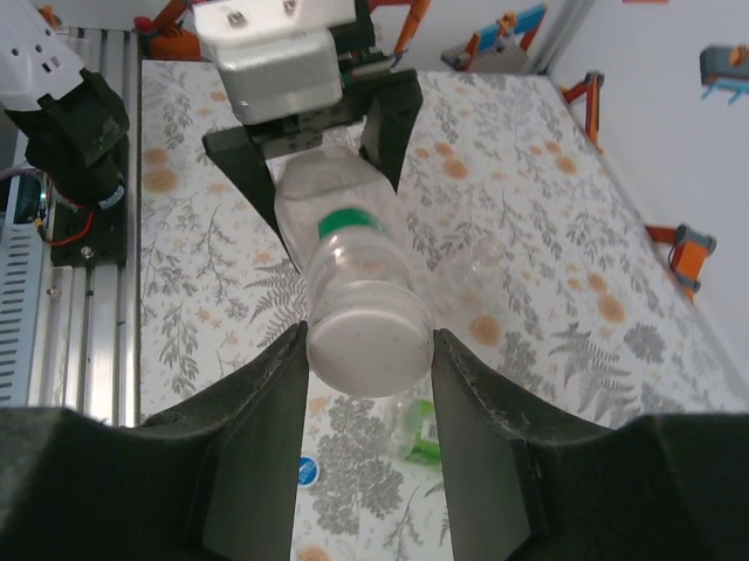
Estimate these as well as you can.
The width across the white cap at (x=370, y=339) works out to 3.6 centimetres.
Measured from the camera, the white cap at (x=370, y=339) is 13.3 centimetres away.
